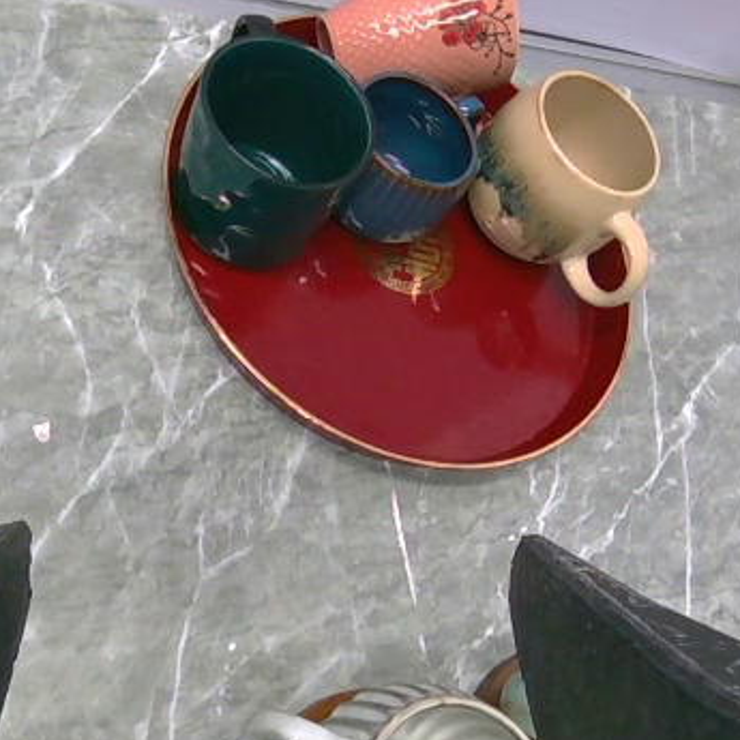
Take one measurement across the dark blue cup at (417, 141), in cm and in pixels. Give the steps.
Physical size ≈ 9.0 cm
Edge pixels: (396, 241), (430, 83)
Size in the image = √((430 - 396)² + (241 - 83)²) = 162 px
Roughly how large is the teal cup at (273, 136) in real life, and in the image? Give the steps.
Physical size ≈ 11.2 cm
Edge pixels: (208, 249), (321, 54)
Size in the image = √((321 - 208)² + (249 - 54)²) = 225 px
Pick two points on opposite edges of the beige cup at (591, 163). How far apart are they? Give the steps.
Physical size ≈ 10.8 cm
Edge pixels: (530, 261), (630, 101)
Size in the image = √((630 - 530)² + (261 - 101)²) = 189 px
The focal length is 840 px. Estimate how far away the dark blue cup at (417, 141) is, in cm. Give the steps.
Distance = focal length · physical size / size in the image = 840 · 9.0 / 162 = 46.7 cm
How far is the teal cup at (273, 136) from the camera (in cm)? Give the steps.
Distance = focal length · physical size / size in the image = 840 · 11.2 / 225 = 41.8 cm
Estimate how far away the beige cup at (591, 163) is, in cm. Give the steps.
Distance = focal length · physical size / size in the image = 840 · 10.8 / 189 = 48.0 cm
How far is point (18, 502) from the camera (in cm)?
38.2
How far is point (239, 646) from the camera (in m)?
0.396
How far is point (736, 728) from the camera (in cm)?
7.0
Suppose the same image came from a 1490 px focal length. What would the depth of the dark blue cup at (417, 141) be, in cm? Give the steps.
Distance = focal length · physical size / size in the image = 1490 · 9.0 / 162 = 82.8 cm
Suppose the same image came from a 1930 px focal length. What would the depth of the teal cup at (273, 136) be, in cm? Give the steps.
Distance = focal length · physical size / size in the image = 1930 · 11.2 / 225 = 96.1 cm
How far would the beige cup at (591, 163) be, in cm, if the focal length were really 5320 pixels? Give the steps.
Distance = focal length · physical size / size in the image = 5320 · 10.8 / 189 = 304.0 cm
